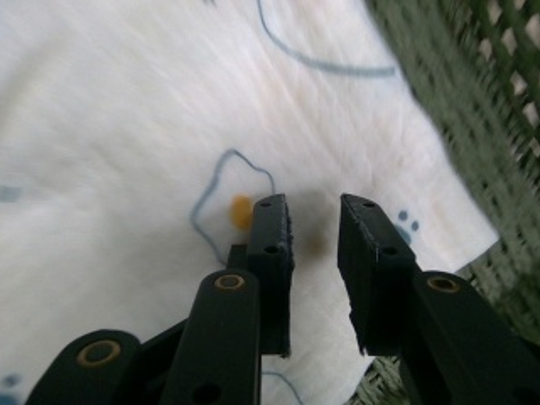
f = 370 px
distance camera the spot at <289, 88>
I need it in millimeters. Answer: 109 mm
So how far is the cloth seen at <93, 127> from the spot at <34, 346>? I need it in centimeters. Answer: 6.4 cm
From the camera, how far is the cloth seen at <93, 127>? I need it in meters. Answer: 0.099 m
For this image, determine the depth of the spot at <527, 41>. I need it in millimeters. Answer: 116 mm
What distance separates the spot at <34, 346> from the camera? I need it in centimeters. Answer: 10.4 cm
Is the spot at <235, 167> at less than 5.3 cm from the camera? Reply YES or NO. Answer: NO
